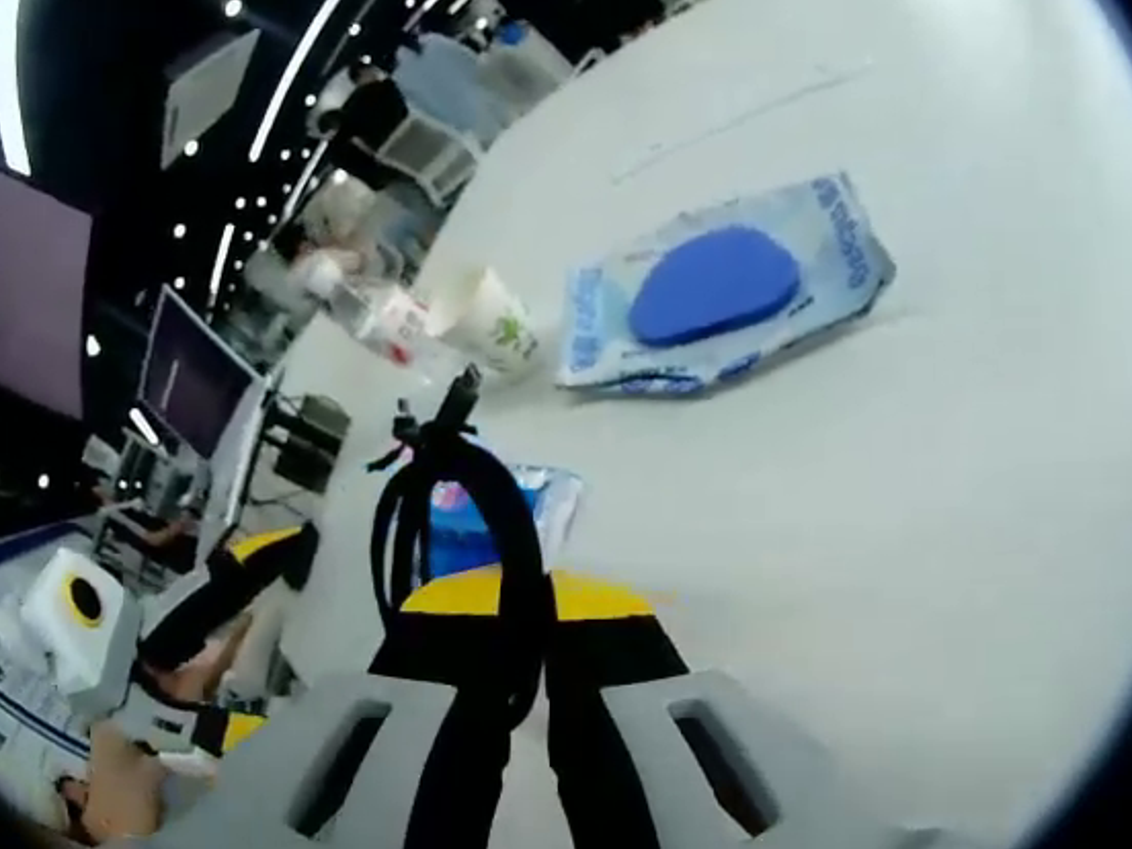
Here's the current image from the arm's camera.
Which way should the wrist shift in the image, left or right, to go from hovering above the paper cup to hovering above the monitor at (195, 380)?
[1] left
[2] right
[1]
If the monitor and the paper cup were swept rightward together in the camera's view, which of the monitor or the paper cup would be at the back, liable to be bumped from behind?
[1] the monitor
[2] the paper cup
[1]
